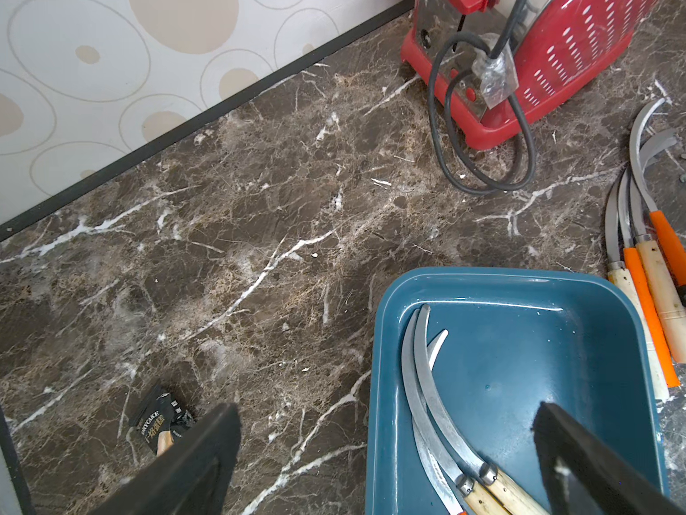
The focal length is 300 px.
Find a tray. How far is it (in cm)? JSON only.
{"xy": [544, 331], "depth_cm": 33.9}
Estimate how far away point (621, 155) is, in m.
0.392
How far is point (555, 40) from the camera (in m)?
0.250
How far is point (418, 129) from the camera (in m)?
0.396
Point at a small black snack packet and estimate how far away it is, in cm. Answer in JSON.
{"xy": [161, 415], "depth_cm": 30.0}
